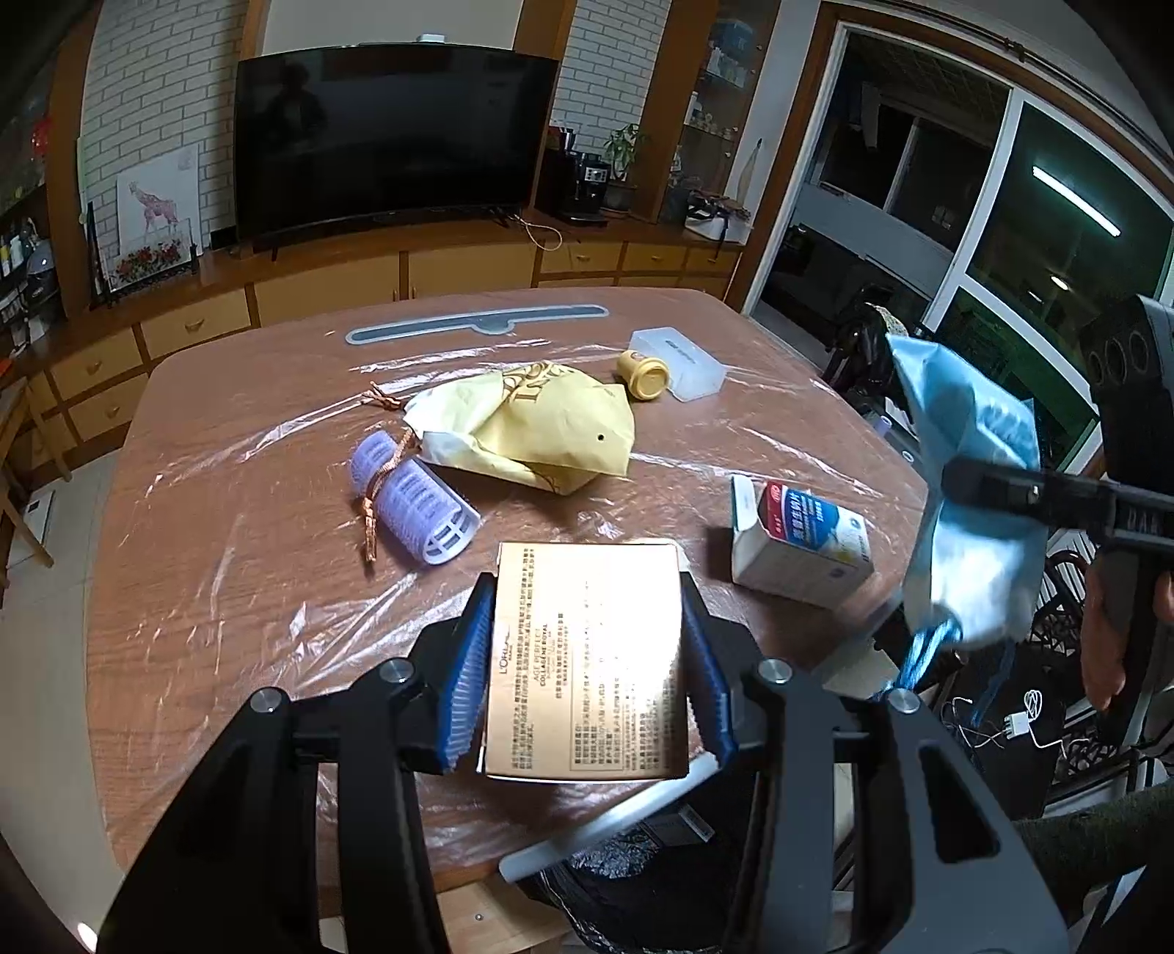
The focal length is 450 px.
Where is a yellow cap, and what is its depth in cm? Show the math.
Location: (644, 375)
Edges: (617, 369), (668, 385)
Span in pixels = √((668 - 617)² + (385 - 369)²) = 53 px
Physical span ≈ 4.3 cm
Distance = focal length × physical span / span in pixels = 450 × 4.3 / 53 = 36.5 cm
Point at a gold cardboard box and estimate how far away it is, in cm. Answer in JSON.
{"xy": [588, 646], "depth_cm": 9.5}
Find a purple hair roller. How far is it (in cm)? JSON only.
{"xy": [415, 503], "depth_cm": 19.9}
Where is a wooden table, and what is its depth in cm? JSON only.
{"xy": [221, 558], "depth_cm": 18.6}
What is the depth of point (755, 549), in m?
0.228
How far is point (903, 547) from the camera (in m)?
0.304
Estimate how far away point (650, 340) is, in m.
0.389
